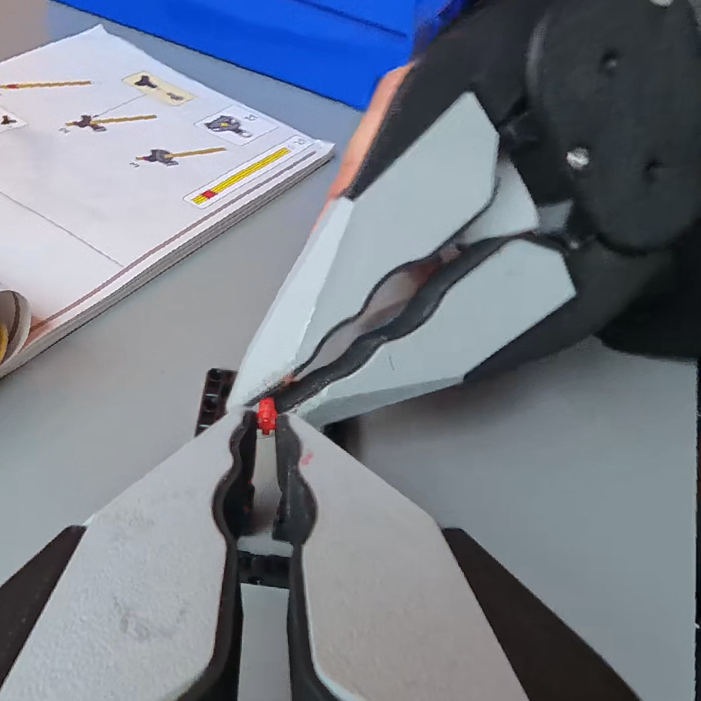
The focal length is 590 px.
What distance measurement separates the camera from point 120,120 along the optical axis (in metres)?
0.365

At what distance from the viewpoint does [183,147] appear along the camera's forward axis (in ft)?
1.176

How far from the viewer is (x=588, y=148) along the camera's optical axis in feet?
0.591

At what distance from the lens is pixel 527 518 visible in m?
0.226

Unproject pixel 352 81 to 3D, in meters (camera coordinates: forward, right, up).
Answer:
(0.446, -0.005, 0.171)

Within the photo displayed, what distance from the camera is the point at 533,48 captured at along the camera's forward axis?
17.3 centimetres

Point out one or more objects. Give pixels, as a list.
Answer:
- small red pin (265, 416)

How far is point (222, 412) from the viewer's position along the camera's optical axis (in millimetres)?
223

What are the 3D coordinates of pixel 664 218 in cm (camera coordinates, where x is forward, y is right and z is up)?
(19.0, 8.5, 3.2)

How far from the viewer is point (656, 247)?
19.0 cm

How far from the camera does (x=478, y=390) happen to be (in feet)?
0.899
